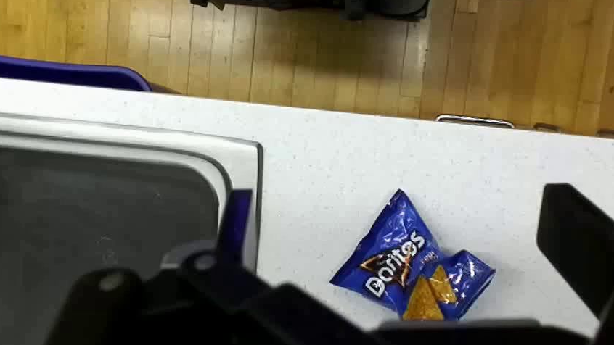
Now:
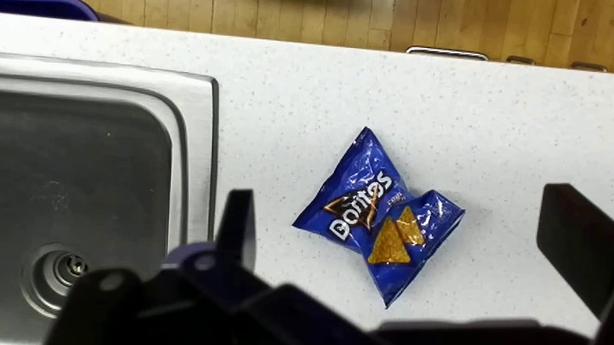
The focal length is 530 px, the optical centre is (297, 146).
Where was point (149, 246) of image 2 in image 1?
hidden
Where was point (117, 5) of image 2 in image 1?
[163, 74]
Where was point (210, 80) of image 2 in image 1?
[255, 145]
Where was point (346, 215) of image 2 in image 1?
[381, 273]
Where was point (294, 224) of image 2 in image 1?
[331, 281]
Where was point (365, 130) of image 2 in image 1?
[398, 192]
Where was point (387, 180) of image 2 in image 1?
[420, 240]
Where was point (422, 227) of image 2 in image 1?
[454, 285]
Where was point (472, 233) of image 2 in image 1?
[503, 293]
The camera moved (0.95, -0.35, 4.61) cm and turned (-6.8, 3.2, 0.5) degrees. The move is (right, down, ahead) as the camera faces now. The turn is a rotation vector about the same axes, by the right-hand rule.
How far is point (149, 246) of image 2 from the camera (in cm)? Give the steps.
Match in image 1: hidden, so can't triangulate
Depth by eye ~ 72.7 cm
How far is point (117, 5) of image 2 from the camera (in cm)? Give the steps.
Match in image 1: (163, 74)
Lens distortion: small
With the camera's turn undone = (163, 74) rotated by (6.8, -3.2, -0.5) degrees = (126, 8)
Disparity in x = 126 - 117 = 9 px, too small to triangulate
Depth by eye ~ 137.3 cm
